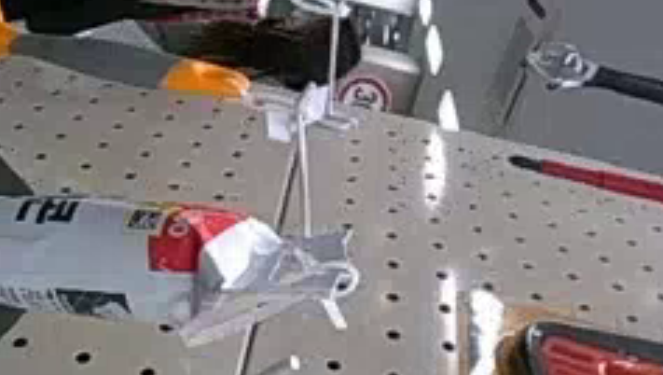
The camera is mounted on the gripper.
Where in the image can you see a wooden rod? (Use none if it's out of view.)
none
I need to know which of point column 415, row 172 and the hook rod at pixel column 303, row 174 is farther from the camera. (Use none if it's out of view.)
Point column 415, row 172
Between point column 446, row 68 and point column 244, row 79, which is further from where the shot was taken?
Point column 446, row 68
